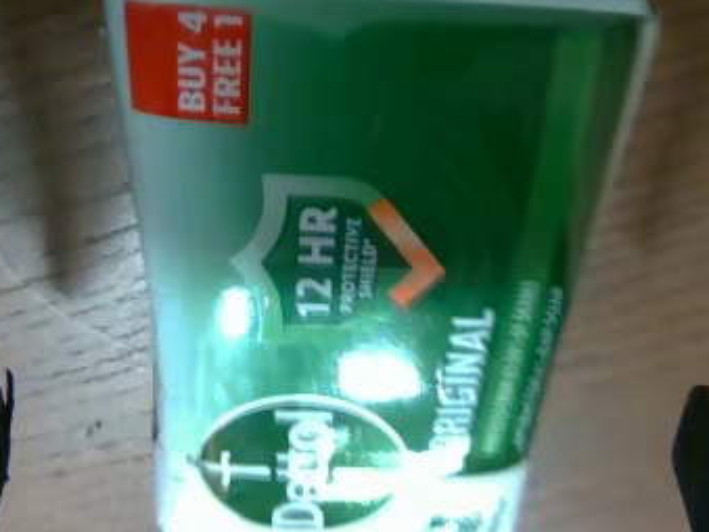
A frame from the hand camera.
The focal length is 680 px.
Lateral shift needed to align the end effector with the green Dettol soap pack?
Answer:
0.004 m right.
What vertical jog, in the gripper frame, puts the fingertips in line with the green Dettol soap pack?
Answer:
0.051 m up.
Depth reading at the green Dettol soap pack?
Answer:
0.067 m.
